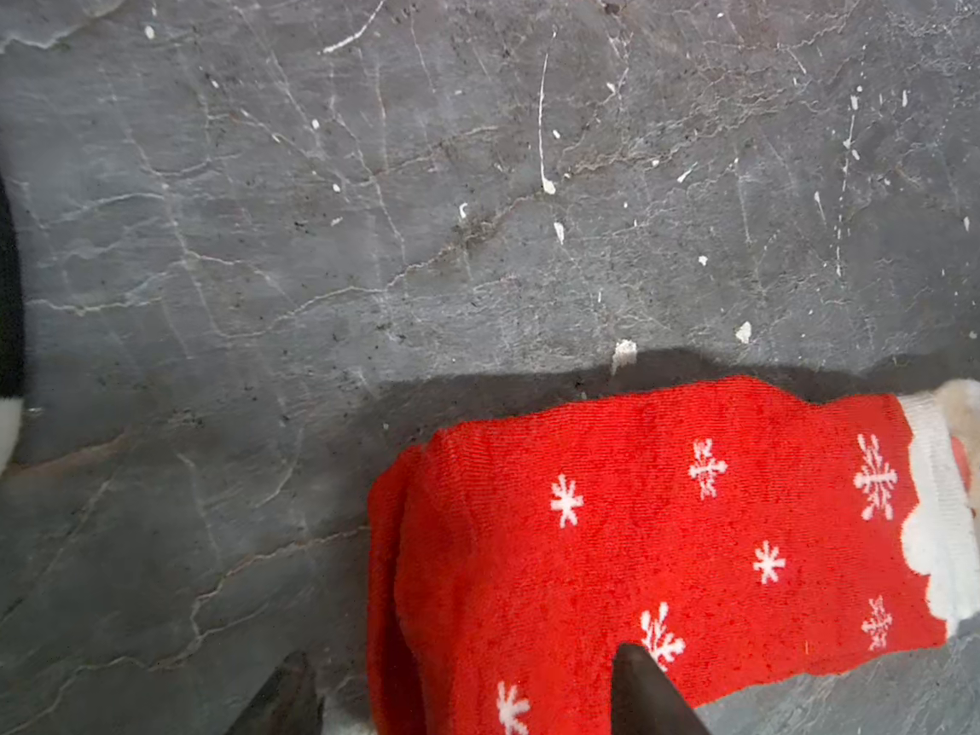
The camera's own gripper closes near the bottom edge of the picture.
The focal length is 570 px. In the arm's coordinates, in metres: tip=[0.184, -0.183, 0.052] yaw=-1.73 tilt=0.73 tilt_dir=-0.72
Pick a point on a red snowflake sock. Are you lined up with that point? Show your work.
Red snowflake sock: pixel (724, 523)
Spot straight below the gripper: (438, 665)
Error right in the picture: about 0.083 m
Error up in the picture: about 0.018 m
Picture right, in the arm's axes = (cos(yaw), sin(yaw)) = (cos(-1.73), sin(-1.73)) = (-0.159, -0.987)
Picture up, in the arm's axes = (-sin(yaw), cos(yaw)) = (0.987, -0.159)
Move = error right * picture right + error up * picture up = 0.083 * (-0.159, -0.987) + 0.018 * (0.987, -0.159) = (0.005, -0.085) m
Goal = tip + move = (0.184, -0.183) + (0.005, -0.085) = (0.189, -0.268) m
Length of the move = sqrt(0.005^2 + (-0.085)^2) = 0.085 m
Lined up (within 0.02 m)? 0.085 >= 0.02, so no
